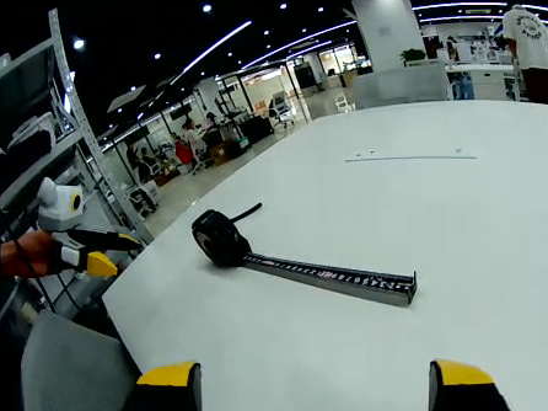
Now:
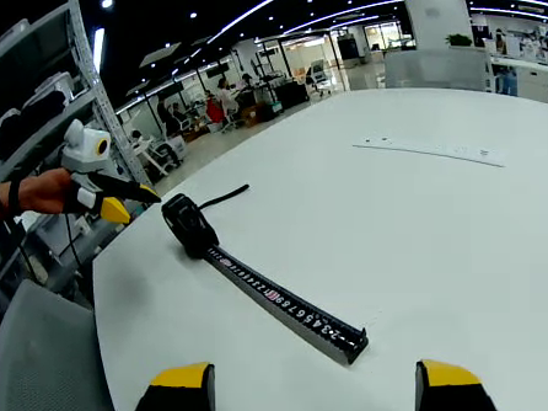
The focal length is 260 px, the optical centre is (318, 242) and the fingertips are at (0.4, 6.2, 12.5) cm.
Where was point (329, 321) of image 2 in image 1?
[383, 278]
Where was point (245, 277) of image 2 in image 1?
[293, 269]
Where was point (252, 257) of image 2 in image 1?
[291, 255]
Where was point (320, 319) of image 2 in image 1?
[375, 279]
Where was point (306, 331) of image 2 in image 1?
[365, 292]
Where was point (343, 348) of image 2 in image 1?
[402, 292]
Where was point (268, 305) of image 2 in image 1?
[325, 283]
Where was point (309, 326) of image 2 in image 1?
[368, 286]
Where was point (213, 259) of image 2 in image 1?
[251, 263]
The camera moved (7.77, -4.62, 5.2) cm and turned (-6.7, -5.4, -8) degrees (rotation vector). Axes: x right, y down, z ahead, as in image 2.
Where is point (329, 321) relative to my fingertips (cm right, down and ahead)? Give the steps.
Match in image 1: (383, 278)
Lens distortion: small
With the camera's turn undone = (383, 278) rotated by (6.7, 5.4, 8) degrees = (405, 259)
Disparity in x = 405 − 329 = 76 px
Pixels from centre = 405 − 318 = 87 px
Depth = (focal length × move right − pixels from centre × move ahead) ÷ disparity = (260 × 7.77 − 87 × 5.2) ÷ 76 = (2020.2 − 452.4) ÷ 76 = 1567.8 ÷ 76 = 20.6 cm
Right of the camera ≈ 1.0 cm
Down from the camera ≈ 6.5 cm
Offset = (right, down, depth) − fingertips = (1.0, 6.5, 20.6) − (0.4, 6.2, 12.5) = (0.6, 0.3, 8.1) cm
If I closed now, would that point be between the fingertips? no
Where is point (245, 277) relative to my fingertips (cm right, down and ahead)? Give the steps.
Match in image 1: (293, 269)
Lens distortion: small
With the camera's turn undone = (293, 269) rotated by (6.7, 5.4, 8) degrees = (316, 237)
Disparity in x = 316 − 245 = 71 px
Pixels from centre = 316 − 318 = -2 px
Depth = (focal length × move right − pixels from centre × move ahead) ÷ disparity = (260 × 7.77 − (-2) × 5.2) ÷ 71 = (2020.2 − (-10.4)) ÷ 71 = 2030.6 ÷ 71 = 28.6 cm
Right of the camera ≈ -8.3 cm
Down from the camera ≈ 3.9 cm
Offset = (right, down, depth) − fingertips = (-8.3, 3.9, 28.6) − (0.4, 6.2, 12.5) = (-8.7, -2.3, 16.1) cm
If I closed now, would that point be between the fingertips? no
